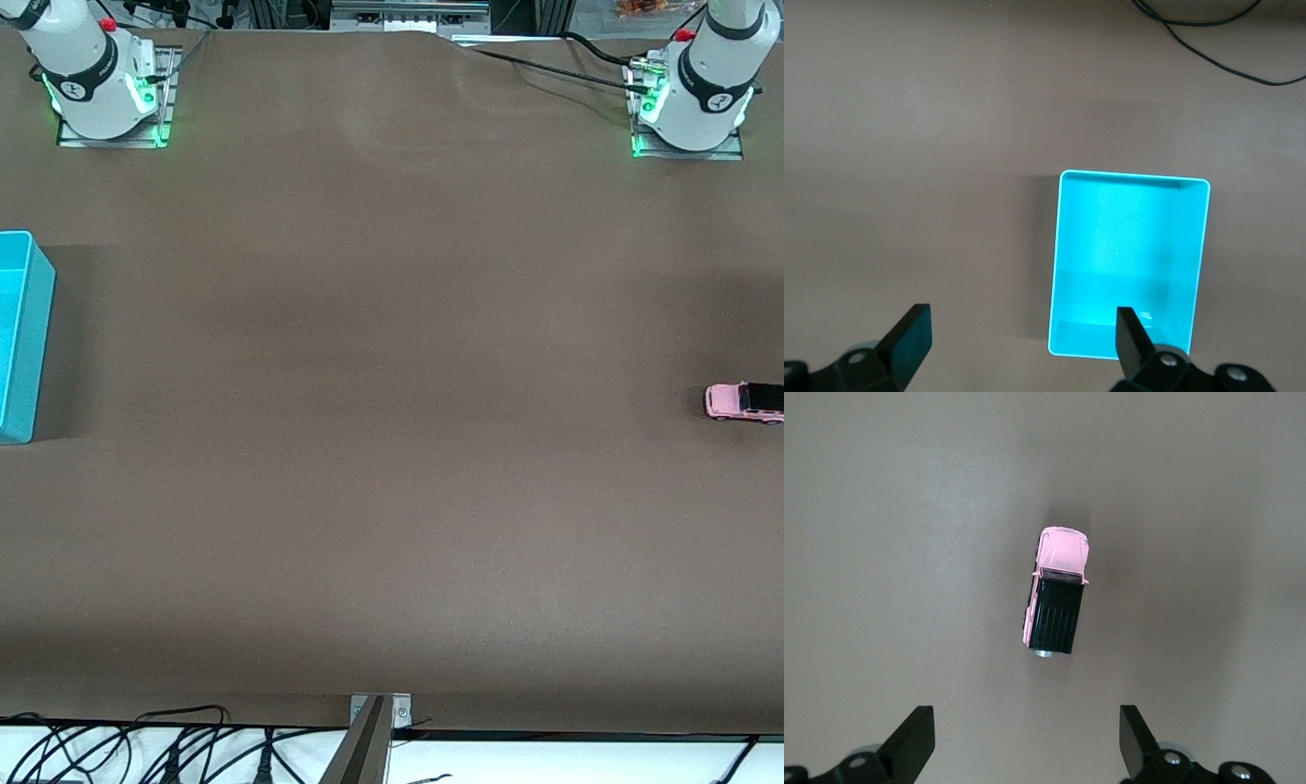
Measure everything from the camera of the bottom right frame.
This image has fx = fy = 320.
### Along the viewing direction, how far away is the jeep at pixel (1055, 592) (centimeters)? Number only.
30.0

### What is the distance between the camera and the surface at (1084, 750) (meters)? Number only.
0.382

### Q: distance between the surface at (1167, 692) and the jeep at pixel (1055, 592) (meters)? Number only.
0.202

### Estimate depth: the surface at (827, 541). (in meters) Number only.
0.311

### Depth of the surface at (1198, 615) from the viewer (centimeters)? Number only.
37.1

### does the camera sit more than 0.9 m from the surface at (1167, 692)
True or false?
false

